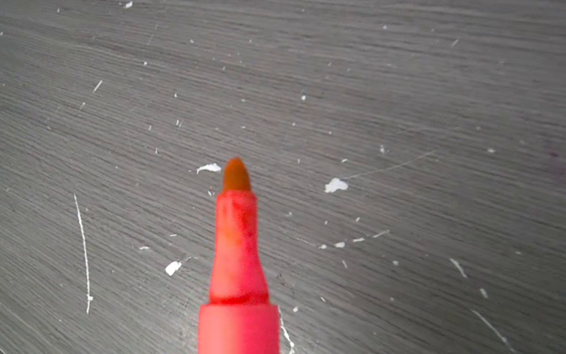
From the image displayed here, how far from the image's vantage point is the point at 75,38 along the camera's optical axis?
10.58 inches

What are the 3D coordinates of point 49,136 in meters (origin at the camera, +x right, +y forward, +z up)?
(-0.179, 0.258, 0.029)

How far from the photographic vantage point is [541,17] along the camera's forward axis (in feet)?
0.591

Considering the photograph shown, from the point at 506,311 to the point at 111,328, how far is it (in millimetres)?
214

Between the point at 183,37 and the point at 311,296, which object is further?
the point at 183,37

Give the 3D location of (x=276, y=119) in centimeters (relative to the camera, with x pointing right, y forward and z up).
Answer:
(-0.6, 20.7, 2.9)

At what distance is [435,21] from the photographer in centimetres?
19.3

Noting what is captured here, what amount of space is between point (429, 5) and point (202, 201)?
0.150 meters

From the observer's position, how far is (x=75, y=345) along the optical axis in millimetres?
216

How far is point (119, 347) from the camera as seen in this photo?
206 mm

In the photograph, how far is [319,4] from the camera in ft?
0.699

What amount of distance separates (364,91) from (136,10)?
170mm

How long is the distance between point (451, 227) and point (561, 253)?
0.132 feet

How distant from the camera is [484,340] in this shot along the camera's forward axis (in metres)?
0.158

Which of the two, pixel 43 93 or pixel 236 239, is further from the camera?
pixel 43 93

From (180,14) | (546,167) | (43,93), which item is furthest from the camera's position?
(43,93)

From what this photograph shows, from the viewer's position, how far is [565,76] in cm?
17.2
